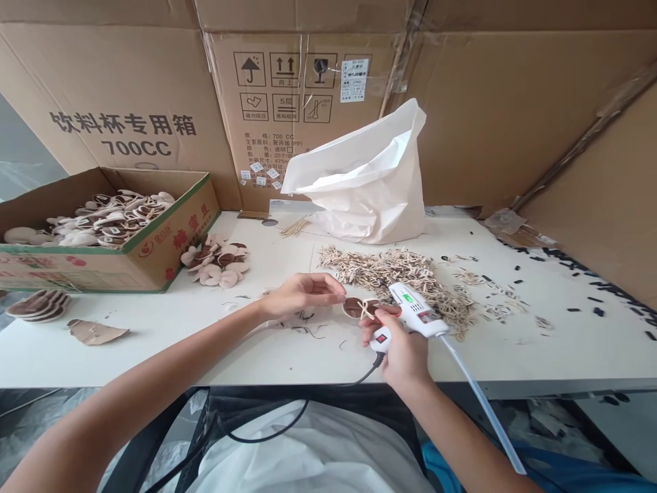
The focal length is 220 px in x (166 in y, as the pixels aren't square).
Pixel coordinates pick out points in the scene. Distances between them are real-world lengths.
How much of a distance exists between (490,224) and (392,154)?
0.575m

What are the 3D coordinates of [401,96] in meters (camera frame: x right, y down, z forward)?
(0.149, -0.417, 0.480)

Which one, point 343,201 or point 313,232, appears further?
point 313,232

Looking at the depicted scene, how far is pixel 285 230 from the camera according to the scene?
2.059ft

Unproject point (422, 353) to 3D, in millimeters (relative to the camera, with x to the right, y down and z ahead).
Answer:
(126, 192, 312)

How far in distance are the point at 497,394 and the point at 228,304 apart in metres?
1.208

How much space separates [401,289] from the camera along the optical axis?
374 millimetres

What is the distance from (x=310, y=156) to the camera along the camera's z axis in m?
0.501

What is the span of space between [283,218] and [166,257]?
14.67 inches

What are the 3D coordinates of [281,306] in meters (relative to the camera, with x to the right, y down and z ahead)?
(-0.072, 0.123, 0.326)

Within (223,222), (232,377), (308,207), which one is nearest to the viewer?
(232,377)

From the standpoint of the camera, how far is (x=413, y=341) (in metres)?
0.310

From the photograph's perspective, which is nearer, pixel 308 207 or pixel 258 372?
pixel 258 372

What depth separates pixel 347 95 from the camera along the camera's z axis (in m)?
0.468

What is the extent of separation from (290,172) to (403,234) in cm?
37.4

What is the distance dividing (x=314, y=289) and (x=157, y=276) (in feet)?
0.973

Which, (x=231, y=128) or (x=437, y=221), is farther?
(x=437, y=221)

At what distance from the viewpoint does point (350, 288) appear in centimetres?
47.3

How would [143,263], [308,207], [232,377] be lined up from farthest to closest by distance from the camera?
[308,207] > [143,263] > [232,377]

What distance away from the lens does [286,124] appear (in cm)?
50.8

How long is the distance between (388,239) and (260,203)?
418 mm

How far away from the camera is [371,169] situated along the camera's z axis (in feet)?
1.286

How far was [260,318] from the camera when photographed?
12.57 inches
